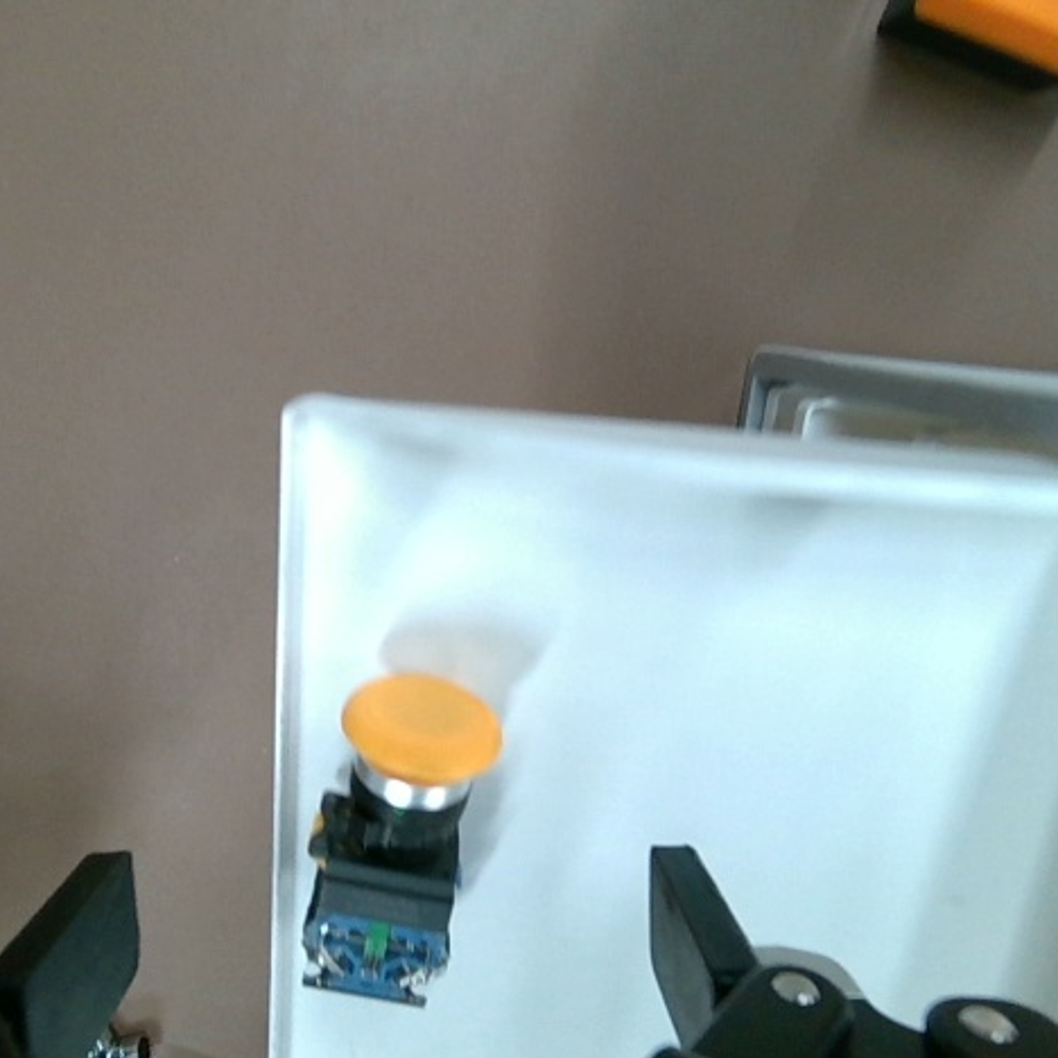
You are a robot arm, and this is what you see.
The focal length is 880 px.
is the orange cap located at <417, 729> thinner than 2 cm across
no
